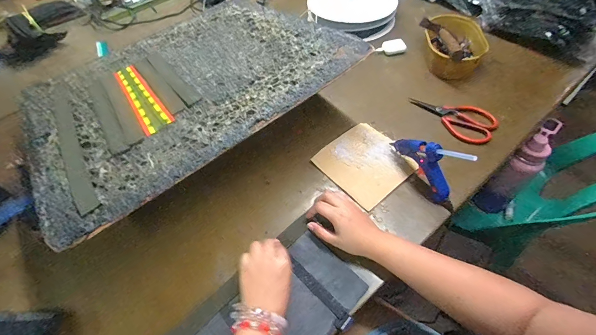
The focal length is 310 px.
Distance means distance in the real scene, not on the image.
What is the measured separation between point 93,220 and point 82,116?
269 millimetres

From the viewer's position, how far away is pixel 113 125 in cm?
53.9

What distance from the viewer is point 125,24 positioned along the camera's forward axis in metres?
1.03

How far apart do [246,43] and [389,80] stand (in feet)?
1.17

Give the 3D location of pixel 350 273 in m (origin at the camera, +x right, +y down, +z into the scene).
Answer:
(0.082, 0.167, 0.487)

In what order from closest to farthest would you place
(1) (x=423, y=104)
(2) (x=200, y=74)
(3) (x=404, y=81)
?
(2) (x=200, y=74)
(1) (x=423, y=104)
(3) (x=404, y=81)

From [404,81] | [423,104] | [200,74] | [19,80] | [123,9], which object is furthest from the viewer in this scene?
[123,9]

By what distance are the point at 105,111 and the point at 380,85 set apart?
1.954ft

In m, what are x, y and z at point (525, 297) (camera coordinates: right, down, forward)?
(0.274, 0.156, 0.371)

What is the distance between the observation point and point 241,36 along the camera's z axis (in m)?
0.68

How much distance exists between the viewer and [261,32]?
0.67m

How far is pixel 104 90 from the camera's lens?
0.63 metres

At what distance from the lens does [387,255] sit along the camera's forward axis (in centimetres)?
45.5

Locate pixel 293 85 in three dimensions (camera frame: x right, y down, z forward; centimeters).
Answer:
(-0.7, -13.6, 51.3)

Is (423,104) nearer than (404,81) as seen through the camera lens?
Yes

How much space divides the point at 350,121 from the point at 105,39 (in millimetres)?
851

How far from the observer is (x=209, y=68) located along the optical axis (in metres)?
0.60

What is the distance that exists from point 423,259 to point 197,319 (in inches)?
13.52

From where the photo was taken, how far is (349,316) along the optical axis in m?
0.45

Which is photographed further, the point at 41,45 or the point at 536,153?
the point at 41,45

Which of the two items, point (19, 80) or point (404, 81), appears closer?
point (404, 81)

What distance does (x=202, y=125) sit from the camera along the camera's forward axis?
486mm

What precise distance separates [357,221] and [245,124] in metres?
0.23
